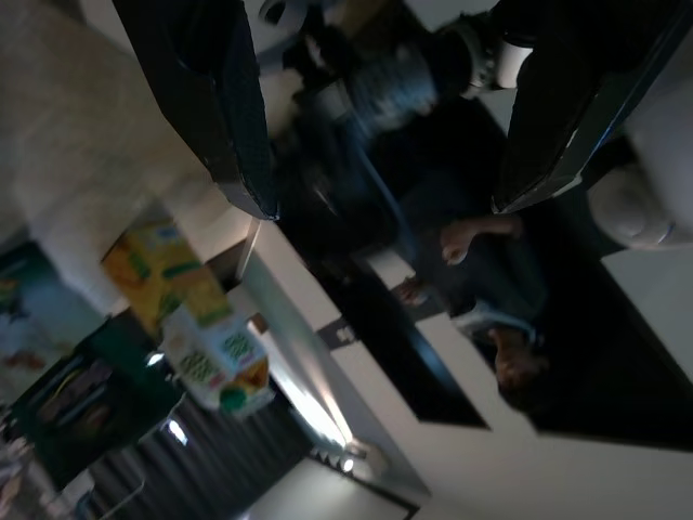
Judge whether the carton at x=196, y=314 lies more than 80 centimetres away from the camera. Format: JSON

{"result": false}

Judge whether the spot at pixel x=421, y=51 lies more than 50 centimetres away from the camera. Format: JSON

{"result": false}

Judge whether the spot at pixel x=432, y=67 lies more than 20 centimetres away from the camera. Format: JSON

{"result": true}

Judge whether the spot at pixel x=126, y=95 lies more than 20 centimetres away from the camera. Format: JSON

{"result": true}

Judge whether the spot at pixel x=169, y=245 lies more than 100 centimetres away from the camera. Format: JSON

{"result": false}

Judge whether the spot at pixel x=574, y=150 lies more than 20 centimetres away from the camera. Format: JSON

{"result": false}

